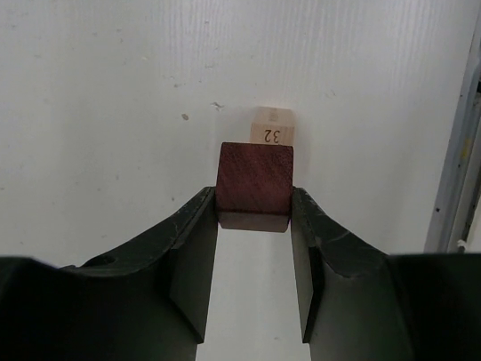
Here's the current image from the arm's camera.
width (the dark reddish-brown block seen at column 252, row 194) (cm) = 3
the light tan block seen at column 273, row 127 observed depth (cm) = 20
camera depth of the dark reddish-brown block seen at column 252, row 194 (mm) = 133
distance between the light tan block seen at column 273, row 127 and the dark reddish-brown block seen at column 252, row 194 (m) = 0.07
